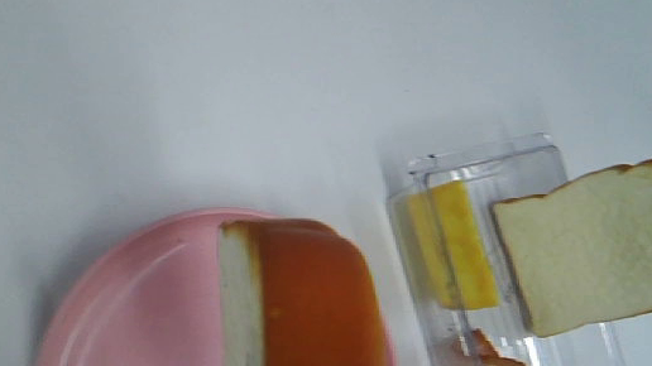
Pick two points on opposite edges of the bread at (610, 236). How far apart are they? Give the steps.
Actual span ≈ 9.9 cm
Edges: (592, 173), (634, 314)
Span in pixels = √((634 - 592)² + (314 - 173)²) = 147 px
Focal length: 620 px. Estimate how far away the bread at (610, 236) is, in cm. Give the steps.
Distance = focal length · actual span / span in pixels = 620 · 9.9 / 147 = 41.8 cm
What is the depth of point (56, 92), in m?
0.346
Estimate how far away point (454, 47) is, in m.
0.497
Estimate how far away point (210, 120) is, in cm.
38.6
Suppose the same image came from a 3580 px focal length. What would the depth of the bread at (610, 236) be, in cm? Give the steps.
Distance = focal length · actual span / span in pixels = 3580 · 9.9 / 147 = 241.1 cm
